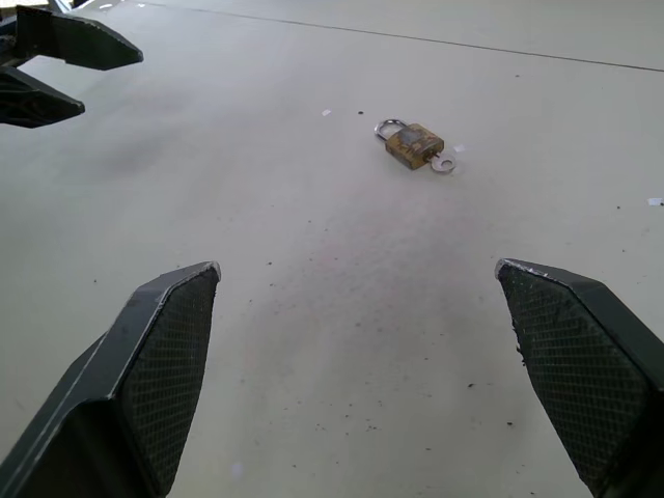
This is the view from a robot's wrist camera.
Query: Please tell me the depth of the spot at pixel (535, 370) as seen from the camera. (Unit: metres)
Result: That's 0.085 m.
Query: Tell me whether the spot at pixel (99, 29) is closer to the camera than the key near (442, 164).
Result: no
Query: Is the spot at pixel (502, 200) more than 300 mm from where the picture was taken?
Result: no
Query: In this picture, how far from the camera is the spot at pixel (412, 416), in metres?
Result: Roughly 0.143 m from the viewpoint.
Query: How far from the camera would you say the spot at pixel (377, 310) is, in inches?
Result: Roughly 7.0 in.
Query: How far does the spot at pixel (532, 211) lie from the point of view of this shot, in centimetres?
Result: The camera is 18.7 cm from the spot at pixel (532, 211).
